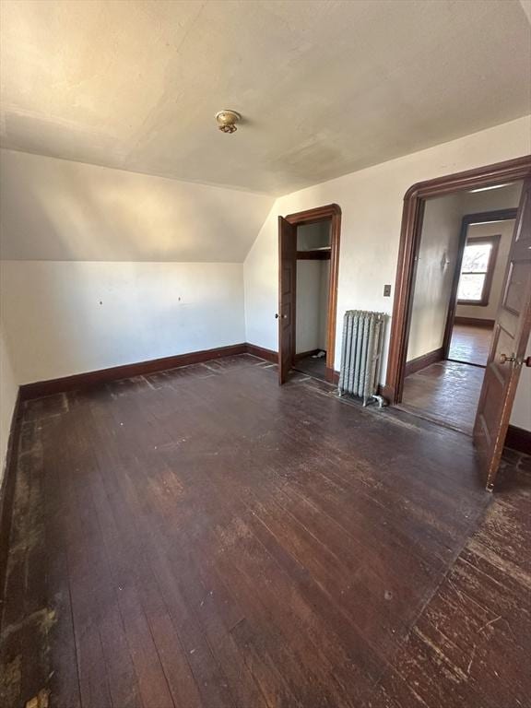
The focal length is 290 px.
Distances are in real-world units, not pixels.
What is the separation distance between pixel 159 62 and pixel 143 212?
2.09m

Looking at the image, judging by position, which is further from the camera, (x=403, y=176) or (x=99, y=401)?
(x=99, y=401)

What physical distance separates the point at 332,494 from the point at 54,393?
336cm

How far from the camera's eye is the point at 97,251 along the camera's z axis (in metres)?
3.38

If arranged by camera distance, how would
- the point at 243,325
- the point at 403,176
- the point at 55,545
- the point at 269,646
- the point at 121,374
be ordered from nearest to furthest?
the point at 269,646
the point at 55,545
the point at 403,176
the point at 121,374
the point at 243,325

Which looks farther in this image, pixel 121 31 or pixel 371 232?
pixel 371 232

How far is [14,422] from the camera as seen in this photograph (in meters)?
2.58

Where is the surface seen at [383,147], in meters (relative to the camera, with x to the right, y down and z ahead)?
(0.95, -1.67, 2.33)

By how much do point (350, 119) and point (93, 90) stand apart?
1.52 metres

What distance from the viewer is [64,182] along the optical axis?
104 inches

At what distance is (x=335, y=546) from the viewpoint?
1491 millimetres

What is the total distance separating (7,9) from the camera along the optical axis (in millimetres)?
1066

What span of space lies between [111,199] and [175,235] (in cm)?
87

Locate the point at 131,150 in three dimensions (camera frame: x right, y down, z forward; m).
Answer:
(-1.07, -1.62, 2.29)

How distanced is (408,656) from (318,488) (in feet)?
2.91

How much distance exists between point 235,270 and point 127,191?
2.01 m

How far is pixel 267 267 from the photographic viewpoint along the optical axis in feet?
14.2

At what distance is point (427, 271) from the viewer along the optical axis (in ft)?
12.2

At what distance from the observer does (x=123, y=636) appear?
1.13 metres

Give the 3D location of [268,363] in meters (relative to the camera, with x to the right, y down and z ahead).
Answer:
(0.05, 0.15, 4.50)

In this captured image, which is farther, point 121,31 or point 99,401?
point 99,401

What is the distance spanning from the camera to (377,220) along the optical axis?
283 centimetres

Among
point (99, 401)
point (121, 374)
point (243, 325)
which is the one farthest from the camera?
point (243, 325)
